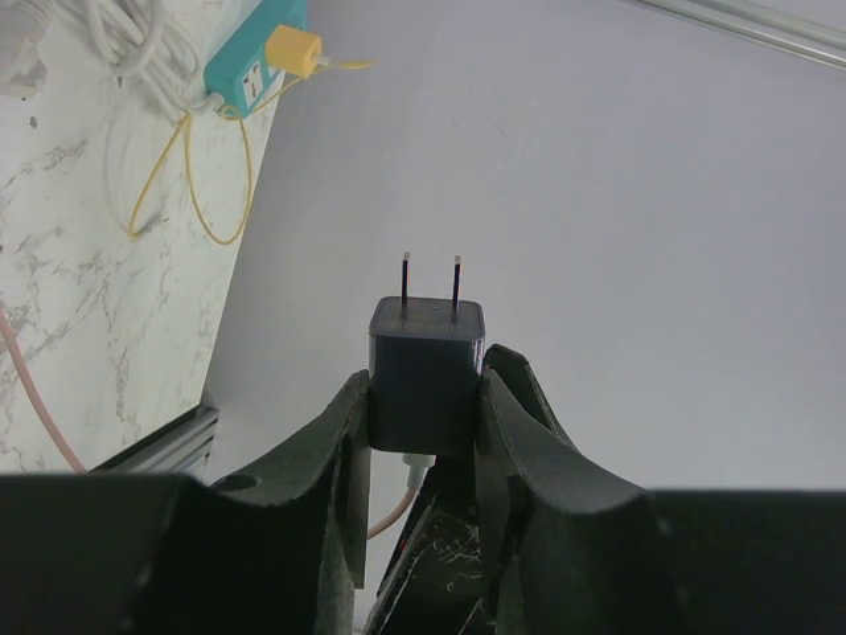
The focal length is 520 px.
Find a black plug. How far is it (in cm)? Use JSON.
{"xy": [427, 340], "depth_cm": 12.1}
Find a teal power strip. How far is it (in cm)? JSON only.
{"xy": [239, 73], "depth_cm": 47.7}
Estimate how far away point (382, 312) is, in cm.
13.4
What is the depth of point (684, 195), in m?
0.687
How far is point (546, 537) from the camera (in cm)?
6.4
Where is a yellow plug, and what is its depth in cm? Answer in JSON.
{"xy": [292, 49], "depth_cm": 50.7}
